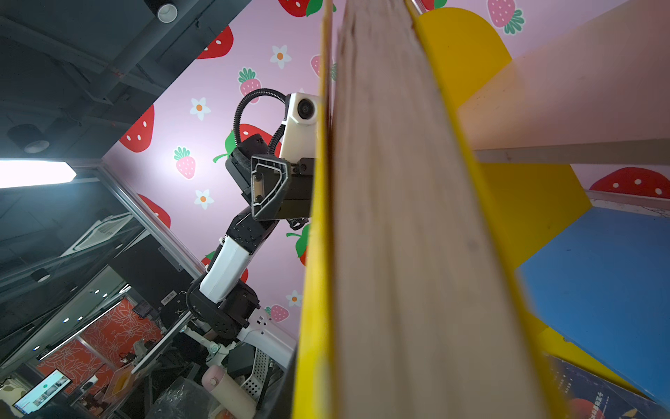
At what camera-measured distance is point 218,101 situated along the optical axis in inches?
28.49

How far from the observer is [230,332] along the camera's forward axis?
48.9 cm

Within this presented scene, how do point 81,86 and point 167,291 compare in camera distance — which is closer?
point 167,291

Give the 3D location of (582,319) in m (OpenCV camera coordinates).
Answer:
(0.308, 0.132, 0.287)

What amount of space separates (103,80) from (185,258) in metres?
2.273

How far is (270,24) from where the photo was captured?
2.283ft

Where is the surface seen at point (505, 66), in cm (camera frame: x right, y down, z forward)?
(24.9, -18.5, 33.6)

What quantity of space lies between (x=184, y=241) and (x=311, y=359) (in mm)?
886

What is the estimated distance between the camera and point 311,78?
72.7 cm

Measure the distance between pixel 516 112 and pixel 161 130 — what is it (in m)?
0.880

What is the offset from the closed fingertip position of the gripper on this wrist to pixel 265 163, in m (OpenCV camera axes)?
(-0.065, -0.088, 0.139)

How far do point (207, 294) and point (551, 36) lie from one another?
2.762 feet

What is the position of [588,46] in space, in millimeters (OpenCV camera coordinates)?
(218, -125, 199)

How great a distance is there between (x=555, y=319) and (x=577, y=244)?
5.07 inches

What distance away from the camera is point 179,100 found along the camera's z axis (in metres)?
0.717

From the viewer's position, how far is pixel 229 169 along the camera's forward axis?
14.55 inches

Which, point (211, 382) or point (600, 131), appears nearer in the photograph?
point (600, 131)

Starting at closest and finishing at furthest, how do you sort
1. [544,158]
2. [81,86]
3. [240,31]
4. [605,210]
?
1. [544,158]
2. [605,210]
3. [240,31]
4. [81,86]

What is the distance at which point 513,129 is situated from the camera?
0.185 metres

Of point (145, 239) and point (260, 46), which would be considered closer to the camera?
point (260, 46)

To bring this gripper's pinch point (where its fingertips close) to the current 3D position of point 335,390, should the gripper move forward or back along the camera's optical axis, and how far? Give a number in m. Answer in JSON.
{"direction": "back", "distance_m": 0.034}

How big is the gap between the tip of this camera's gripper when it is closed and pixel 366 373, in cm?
3.7

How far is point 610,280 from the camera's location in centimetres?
29.7

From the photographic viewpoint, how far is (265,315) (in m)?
0.541

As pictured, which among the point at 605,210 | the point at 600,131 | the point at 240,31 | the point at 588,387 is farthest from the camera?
the point at 240,31

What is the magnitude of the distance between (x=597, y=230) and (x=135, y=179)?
1.112 m

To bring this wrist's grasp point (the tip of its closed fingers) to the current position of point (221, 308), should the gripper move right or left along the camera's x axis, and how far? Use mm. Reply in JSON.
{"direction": "left", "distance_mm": 225}
